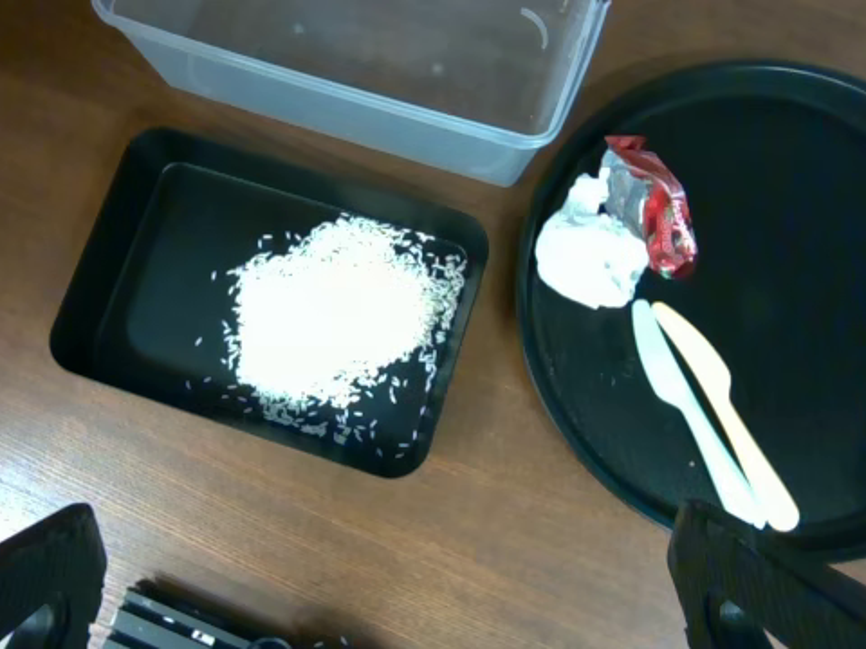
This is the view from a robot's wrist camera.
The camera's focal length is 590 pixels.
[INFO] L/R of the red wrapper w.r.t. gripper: right
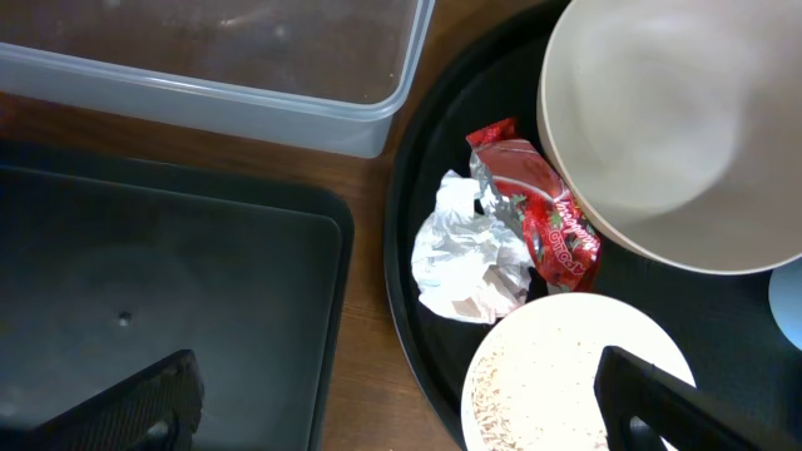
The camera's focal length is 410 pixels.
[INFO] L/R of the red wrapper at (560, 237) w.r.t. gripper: right
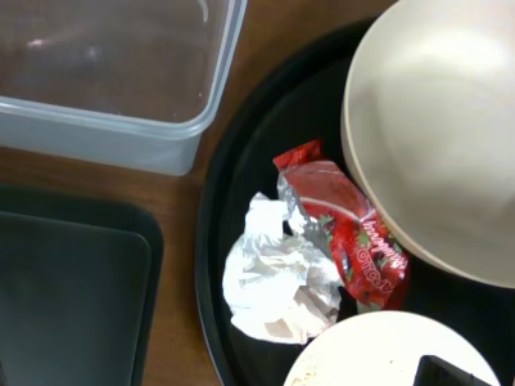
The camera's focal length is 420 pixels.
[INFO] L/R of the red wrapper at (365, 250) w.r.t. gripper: right
